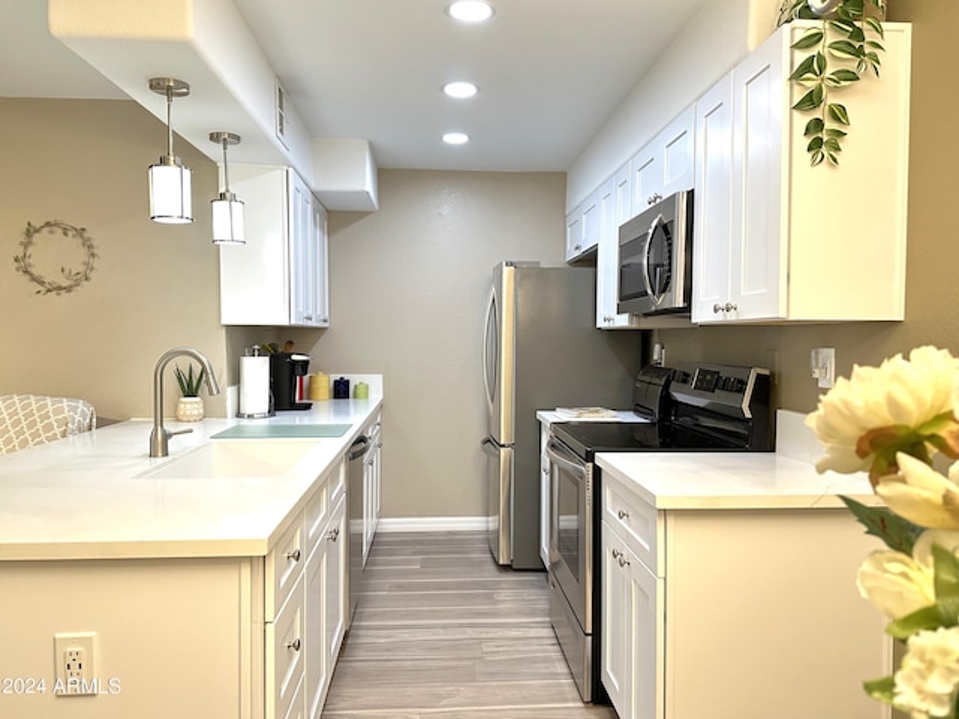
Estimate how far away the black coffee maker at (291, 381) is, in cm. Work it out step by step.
Edges: (290, 353), (290, 410)
Physical span ~ 31.6 cm
Apparent span = 410 - 353 = 57 px
Focal length ~ 680 px
Distance from the camera = focal length * physical span / apparent span = 680 * 31.6 / 57 = 377.0 cm
